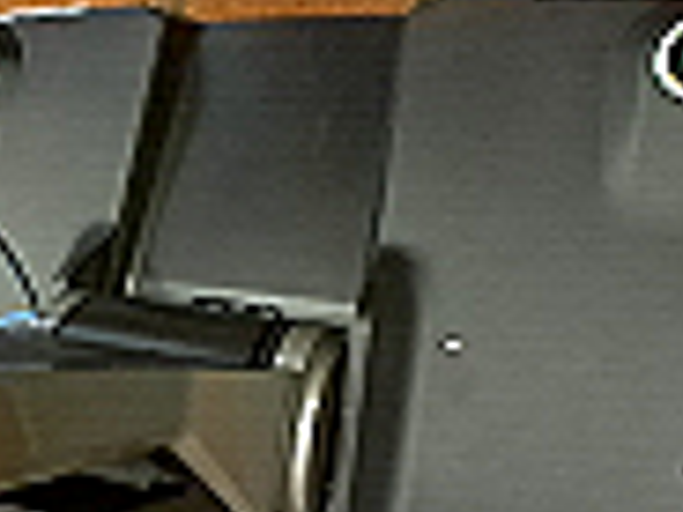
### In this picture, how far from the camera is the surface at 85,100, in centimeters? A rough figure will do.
51cm from the camera.

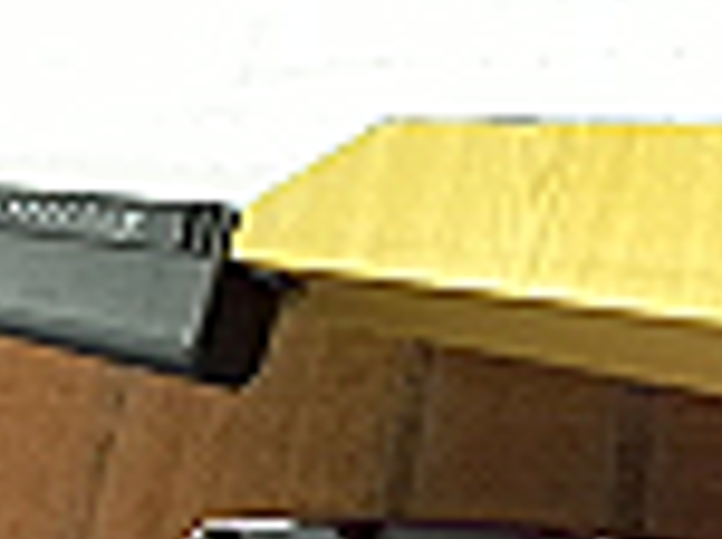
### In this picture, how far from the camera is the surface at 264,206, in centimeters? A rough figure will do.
36cm from the camera.

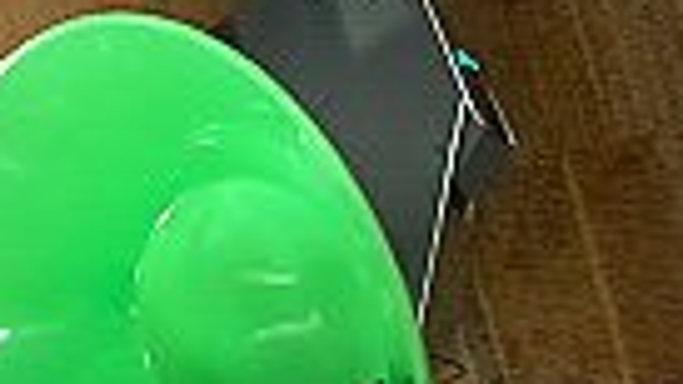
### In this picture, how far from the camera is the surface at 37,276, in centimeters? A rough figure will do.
17cm from the camera.

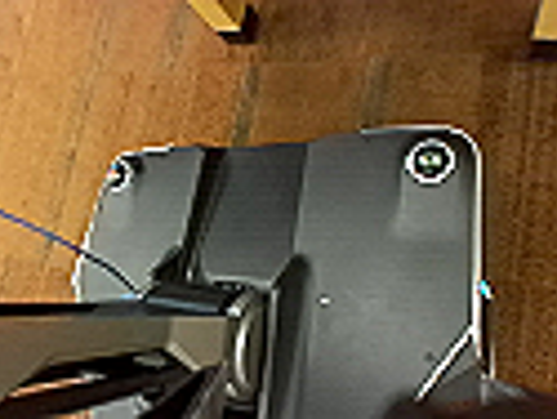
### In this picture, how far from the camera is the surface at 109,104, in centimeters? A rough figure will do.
126cm from the camera.

